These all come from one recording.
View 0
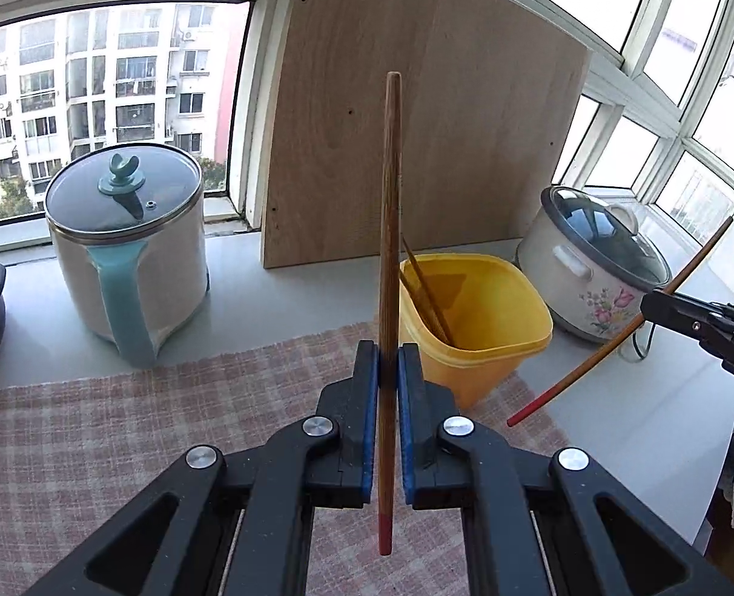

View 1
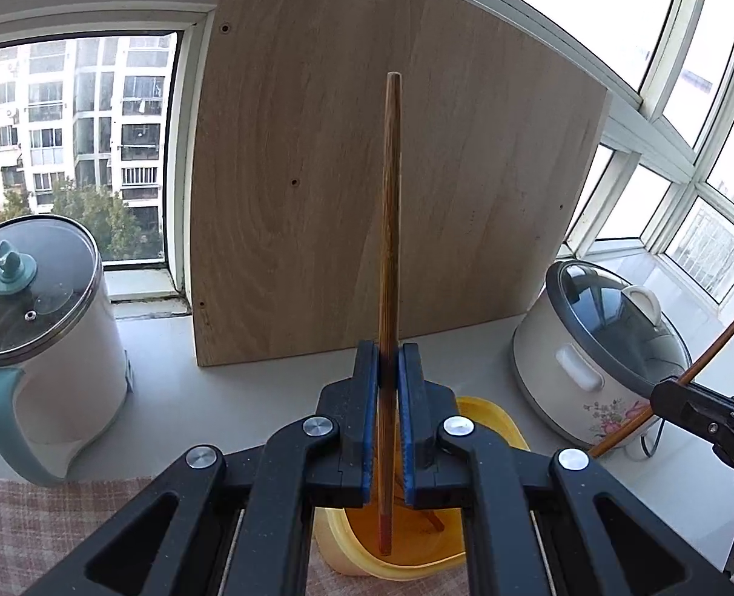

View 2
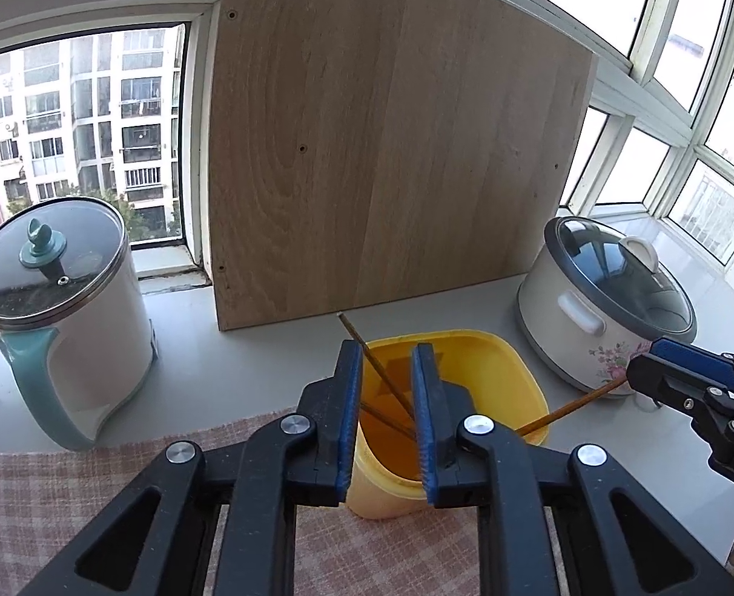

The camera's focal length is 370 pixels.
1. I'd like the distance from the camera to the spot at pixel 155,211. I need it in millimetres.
423 mm
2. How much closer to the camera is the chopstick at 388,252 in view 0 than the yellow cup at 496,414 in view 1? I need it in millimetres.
139 mm
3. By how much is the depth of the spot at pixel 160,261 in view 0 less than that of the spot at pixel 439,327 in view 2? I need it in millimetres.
210 mm
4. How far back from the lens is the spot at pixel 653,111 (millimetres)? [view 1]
600 mm
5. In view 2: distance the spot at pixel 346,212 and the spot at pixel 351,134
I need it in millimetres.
86 mm
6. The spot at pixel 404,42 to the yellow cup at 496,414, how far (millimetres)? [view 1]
318 mm
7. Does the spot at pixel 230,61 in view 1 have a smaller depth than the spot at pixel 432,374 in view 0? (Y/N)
Y
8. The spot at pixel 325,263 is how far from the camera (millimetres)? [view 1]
373 mm
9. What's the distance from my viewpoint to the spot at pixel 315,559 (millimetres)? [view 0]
253 mm
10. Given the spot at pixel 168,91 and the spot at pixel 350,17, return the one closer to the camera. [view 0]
the spot at pixel 350,17
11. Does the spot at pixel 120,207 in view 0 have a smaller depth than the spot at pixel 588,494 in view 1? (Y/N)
N
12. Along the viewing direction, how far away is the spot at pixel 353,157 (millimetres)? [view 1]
317 mm
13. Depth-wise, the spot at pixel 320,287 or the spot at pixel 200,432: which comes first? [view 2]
the spot at pixel 200,432
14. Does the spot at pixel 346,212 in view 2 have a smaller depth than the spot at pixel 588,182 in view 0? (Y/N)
Y
